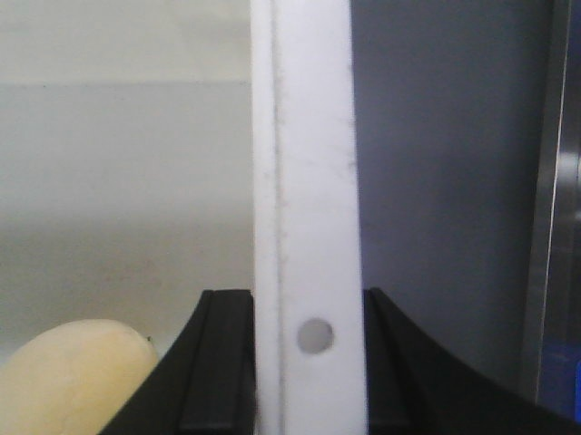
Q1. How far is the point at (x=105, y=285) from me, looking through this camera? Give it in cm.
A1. 29.8 centimeters.

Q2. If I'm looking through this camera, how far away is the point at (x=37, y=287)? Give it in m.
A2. 0.298 meters.

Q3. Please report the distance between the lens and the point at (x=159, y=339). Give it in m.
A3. 0.286 meters.

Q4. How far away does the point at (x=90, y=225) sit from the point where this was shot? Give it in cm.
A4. 30.3 centimeters.

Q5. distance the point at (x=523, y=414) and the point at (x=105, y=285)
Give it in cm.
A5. 28.1 centimeters.

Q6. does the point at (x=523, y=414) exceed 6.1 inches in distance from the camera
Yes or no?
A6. No.

